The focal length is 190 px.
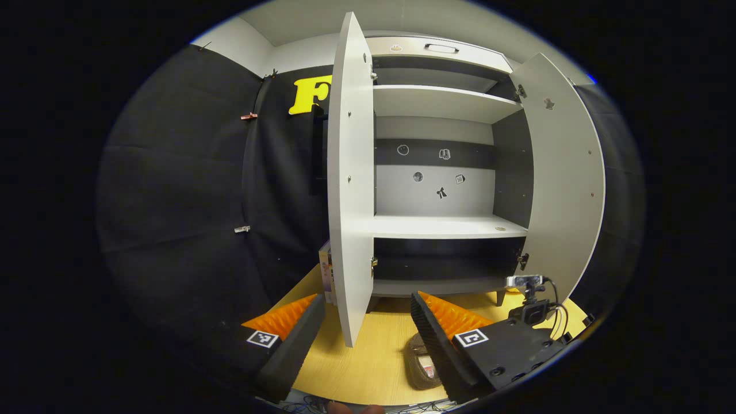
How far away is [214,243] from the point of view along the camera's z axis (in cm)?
61.2

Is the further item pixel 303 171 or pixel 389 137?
pixel 303 171

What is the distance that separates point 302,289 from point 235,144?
2.889ft

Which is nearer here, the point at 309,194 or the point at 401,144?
the point at 401,144

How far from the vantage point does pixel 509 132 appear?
46.5cm

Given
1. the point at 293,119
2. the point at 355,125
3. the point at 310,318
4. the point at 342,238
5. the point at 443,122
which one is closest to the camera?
the point at 310,318

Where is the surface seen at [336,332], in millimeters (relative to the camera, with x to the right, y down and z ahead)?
(-94, 418, 429)

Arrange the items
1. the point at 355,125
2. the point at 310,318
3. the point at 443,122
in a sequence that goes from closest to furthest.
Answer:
the point at 310,318 < the point at 355,125 < the point at 443,122

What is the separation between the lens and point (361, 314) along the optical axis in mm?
322

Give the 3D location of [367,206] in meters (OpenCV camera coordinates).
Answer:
(-0.002, -0.008, 0.358)

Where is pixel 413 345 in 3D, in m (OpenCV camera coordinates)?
(0.118, 0.398, 0.340)

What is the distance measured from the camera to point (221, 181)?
0.661 metres

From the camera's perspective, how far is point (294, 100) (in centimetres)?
85.7

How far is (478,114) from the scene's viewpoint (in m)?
0.508

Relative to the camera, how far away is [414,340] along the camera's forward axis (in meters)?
0.358

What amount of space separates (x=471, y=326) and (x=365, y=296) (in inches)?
13.15

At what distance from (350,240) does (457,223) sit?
0.425m

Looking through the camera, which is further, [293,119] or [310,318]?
[293,119]

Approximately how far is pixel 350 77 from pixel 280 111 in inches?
37.22

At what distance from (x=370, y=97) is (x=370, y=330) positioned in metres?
0.719

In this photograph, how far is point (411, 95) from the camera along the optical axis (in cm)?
45.4

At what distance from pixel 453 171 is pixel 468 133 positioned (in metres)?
0.202

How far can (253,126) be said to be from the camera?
79.8 cm
